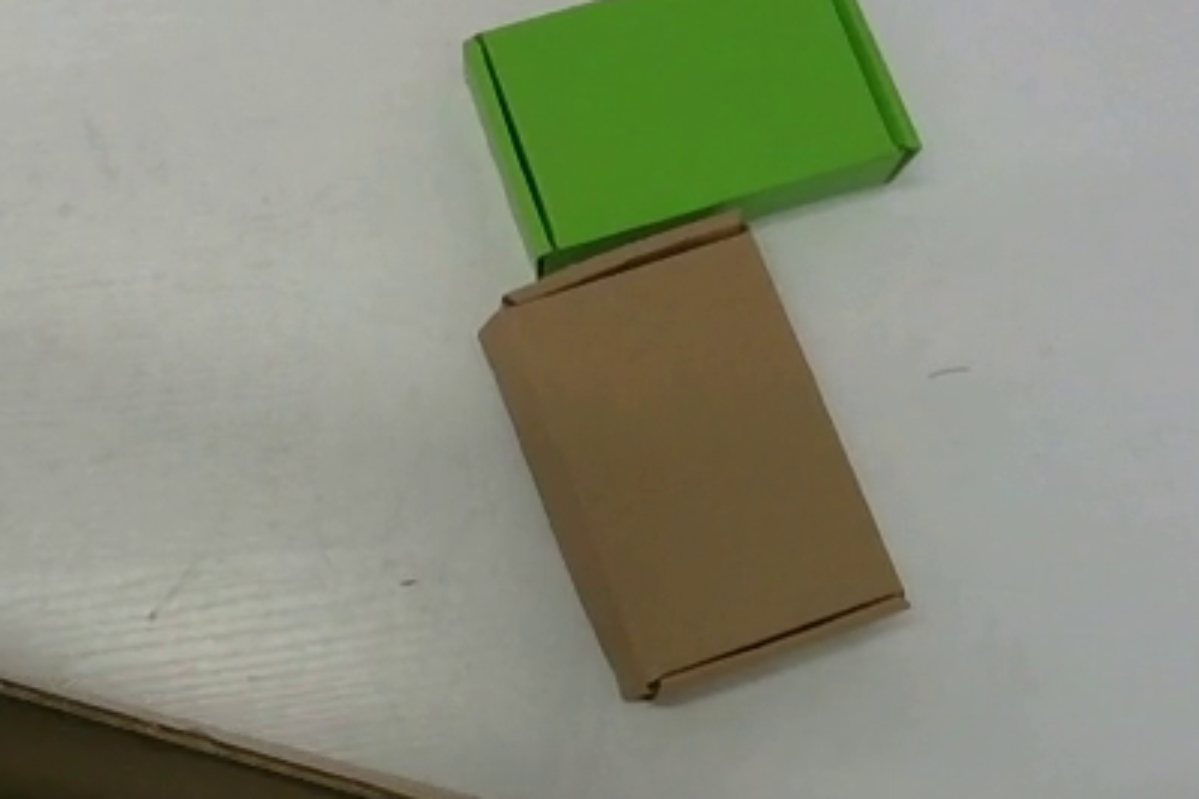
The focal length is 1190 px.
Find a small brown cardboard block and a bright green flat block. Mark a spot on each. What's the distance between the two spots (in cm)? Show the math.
Small brown cardboard block: at (692, 458), depth ≈ 34.8 cm
Bright green flat block: at (686, 91), depth ≈ 37.2 cm
Offset across the image ≈ 11.7 cm
Depth offset = 37.2 - 34.8 = 2.4 cm
Straight-line distance = √(offset across the image² + depth offset²) = √(11.7² + 2.4²) = 11.9 cm
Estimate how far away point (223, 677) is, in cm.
36.1
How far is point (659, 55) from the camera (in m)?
0.37
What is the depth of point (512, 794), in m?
0.36
